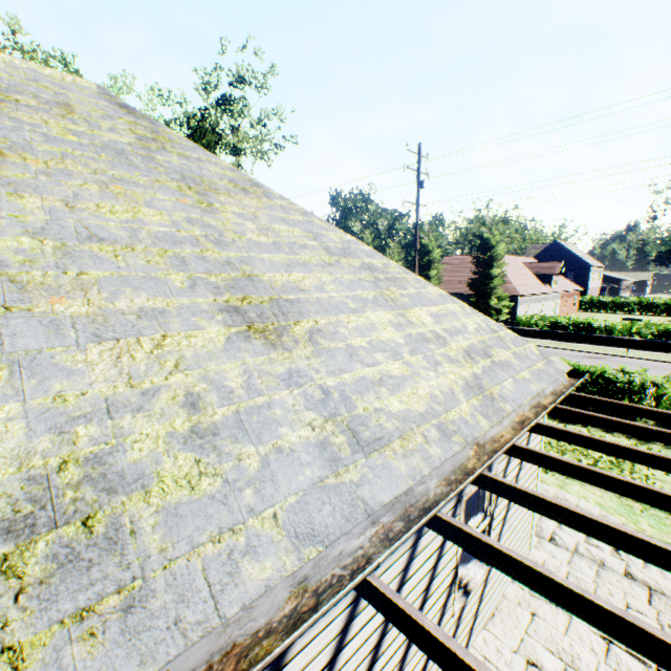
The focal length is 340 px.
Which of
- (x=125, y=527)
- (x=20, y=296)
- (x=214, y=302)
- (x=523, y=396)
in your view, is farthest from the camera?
(x=523, y=396)

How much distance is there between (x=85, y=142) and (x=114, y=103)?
1747 mm

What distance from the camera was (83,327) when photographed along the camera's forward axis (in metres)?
2.18

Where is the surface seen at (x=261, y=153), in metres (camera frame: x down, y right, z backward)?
(-12.83, -5.21, -23.66)

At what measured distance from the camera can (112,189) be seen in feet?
11.2

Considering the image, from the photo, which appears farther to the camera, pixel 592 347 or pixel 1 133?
pixel 592 347

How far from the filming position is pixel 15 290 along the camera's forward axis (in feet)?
7.05

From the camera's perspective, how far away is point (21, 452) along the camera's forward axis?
62.3 inches

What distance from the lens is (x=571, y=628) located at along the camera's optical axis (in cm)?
482

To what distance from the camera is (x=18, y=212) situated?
2629 millimetres

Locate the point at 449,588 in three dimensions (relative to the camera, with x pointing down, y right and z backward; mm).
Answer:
(2895, 1301, -3836)

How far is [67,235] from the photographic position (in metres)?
2.69

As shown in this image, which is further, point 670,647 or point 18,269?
point 18,269

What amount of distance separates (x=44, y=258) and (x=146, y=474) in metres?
1.83

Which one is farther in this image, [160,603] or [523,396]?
[523,396]

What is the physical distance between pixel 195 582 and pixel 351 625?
1.73 metres

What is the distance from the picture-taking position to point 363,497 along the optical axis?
87.0 inches

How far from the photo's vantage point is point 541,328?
93.4 ft

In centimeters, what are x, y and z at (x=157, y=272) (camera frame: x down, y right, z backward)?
(-54, -151, -285)

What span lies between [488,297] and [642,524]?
2722 centimetres

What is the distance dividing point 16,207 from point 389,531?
12.3ft

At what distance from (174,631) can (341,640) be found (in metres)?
1.72

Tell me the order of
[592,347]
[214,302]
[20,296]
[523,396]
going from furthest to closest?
[592,347] → [523,396] → [214,302] → [20,296]
